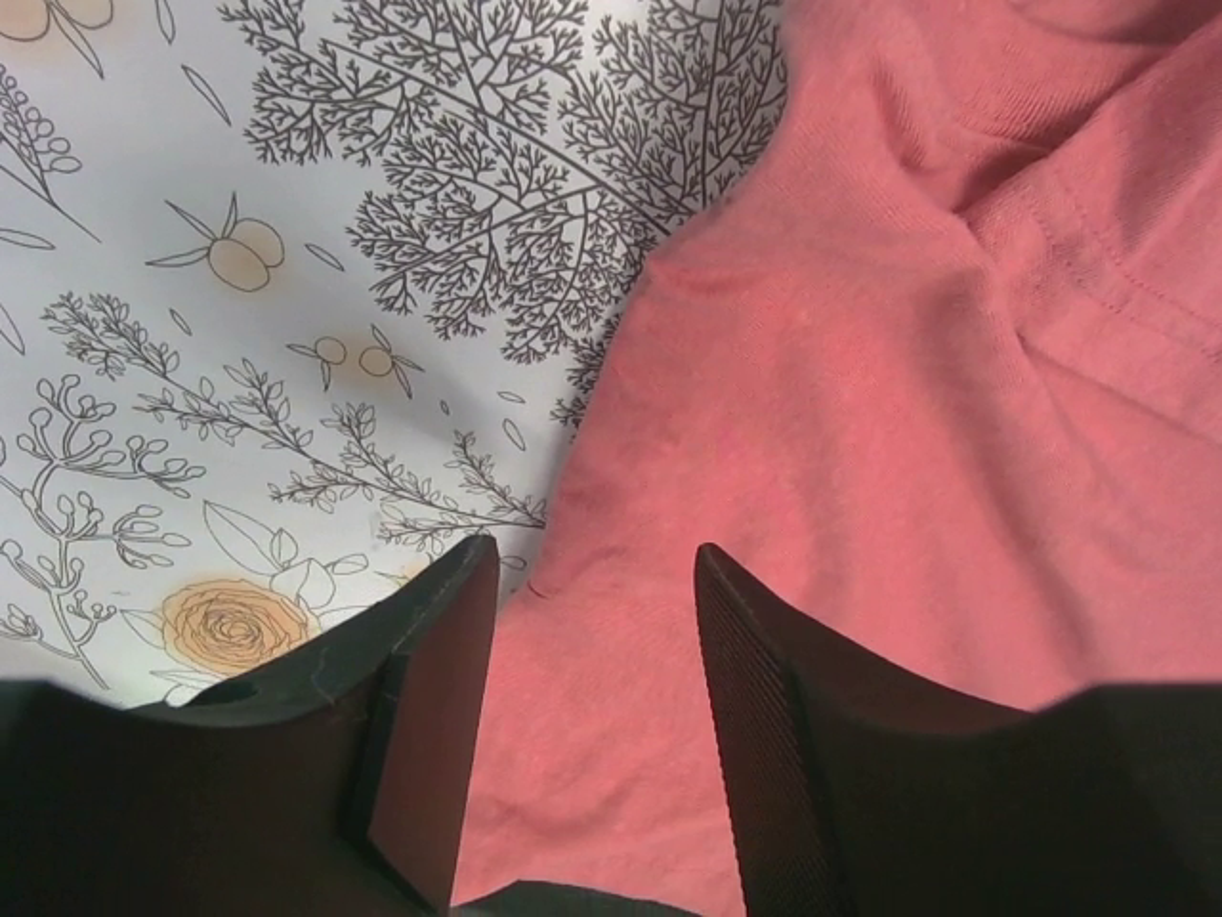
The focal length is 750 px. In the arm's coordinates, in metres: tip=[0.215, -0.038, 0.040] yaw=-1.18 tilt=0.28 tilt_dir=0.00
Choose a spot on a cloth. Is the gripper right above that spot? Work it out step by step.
Cloth: pixel (913, 377)
Where the gripper would land: (578, 478)
Gap right in the picture ≈ 0.072 m
Gap up in the picture ≈ 0.023 m
Picture right, in the arm's axes = (cos(yaw), sin(yaw)) = (cos(-1.18), sin(-1.18)) = (0.381, -0.925)
Picture up, in the arm's axes = (-sin(yaw), cos(yaw)) = (0.925, 0.381)
Move = gap right × picture right + gap up × picture up = 0.072 × (0.381, -0.925) + 0.023 × (0.925, 0.381) = (0.049, -0.058) m
Goal = tip + move = (0.215, -0.038) + (0.049, -0.058) = (0.264, -0.096) m
Distance to move = √(0.049² + (-0.058)²) = 0.076 m
Lined up (within 0.02 m)? 0.076 ≥ 0.02, so no
